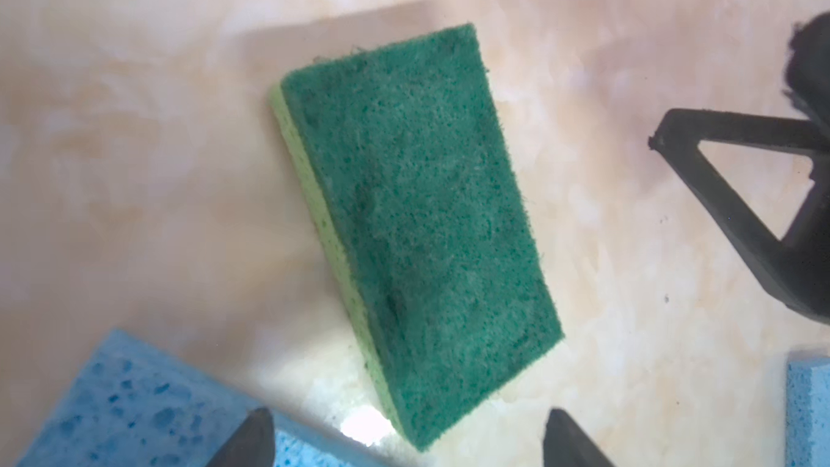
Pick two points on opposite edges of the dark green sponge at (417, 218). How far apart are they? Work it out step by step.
Real span ~ 11.3 cm
Edge pixels: (368, 51), (473, 409)
Apparent span = sqrt((473 - 368)**2 + (409 - 51)**2) = 373 px
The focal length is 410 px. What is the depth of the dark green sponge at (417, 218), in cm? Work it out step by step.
Distance = focal length * real span / apparent span = 410 * 11.3 / 373 = 12.4 cm
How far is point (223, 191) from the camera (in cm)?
12.2
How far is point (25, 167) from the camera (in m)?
0.10
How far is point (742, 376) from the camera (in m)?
0.27
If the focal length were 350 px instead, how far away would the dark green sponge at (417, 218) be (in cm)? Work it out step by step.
Distance = focal length * real span / apparent span = 350 * 11.3 / 373 = 10.6 cm
